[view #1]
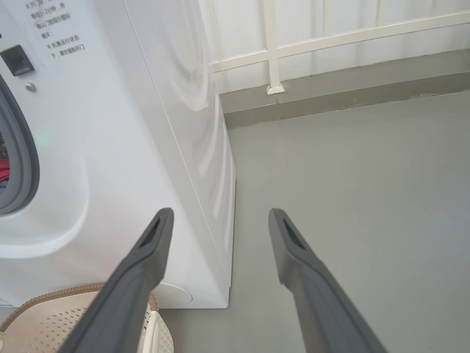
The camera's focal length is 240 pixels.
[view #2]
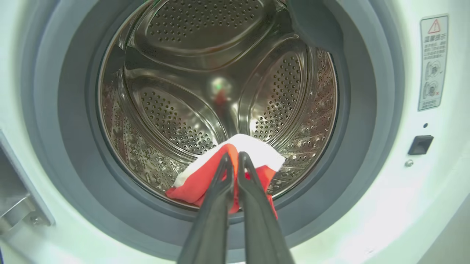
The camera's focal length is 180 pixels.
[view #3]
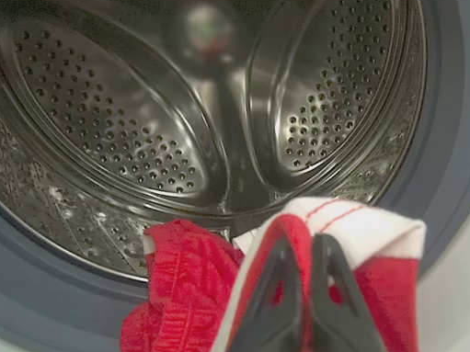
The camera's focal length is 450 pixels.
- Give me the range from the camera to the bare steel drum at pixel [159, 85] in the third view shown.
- 56.2 cm
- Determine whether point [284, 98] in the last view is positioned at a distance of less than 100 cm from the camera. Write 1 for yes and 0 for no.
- 1
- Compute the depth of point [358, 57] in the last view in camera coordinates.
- 56.2 cm
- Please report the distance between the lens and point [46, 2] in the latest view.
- 53.1 cm
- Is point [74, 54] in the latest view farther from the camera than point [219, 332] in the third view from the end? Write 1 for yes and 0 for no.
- 1
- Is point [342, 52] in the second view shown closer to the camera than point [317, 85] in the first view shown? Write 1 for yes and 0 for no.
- 1
